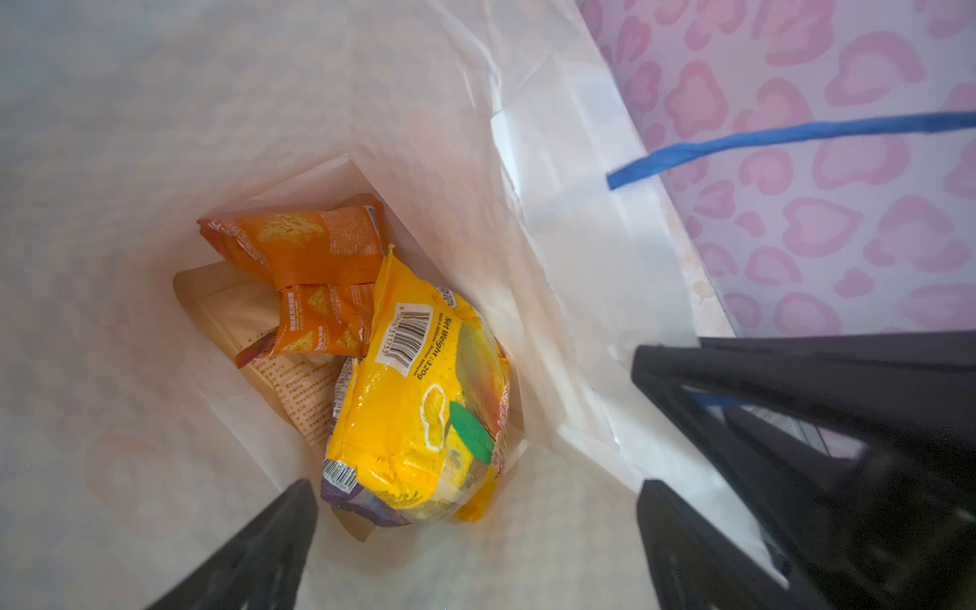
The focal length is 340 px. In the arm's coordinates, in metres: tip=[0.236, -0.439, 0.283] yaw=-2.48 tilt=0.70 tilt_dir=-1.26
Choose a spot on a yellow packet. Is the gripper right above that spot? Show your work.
Yellow packet: pixel (418, 435)
Spot straight below the gripper: (421, 438)
Offset right in the picture: about -0.002 m
Offset up in the picture: about 0.001 m
Picture right, in the arm's axes = (cos(yaw), sin(yaw)) = (cos(-2.48), sin(-2.48)) = (-0.789, -0.614)
Picture up, in the arm's axes = (-sin(yaw), cos(yaw)) = (0.614, -0.789)
Move = offset right * picture right + offset up * picture up = -0.002 * (-0.789, -0.614) + 0.001 * (0.614, -0.789) = (0.002, 0.000) m
Goal = tip + move = (0.236, -0.439) + (0.002, 0.000) = (0.238, -0.439) m
Distance to move = sqrt(0.002^2 + 0.000^2) = 0.002 m
Lined up (within 0.02 m)? 0.002 < 0.02, so yes
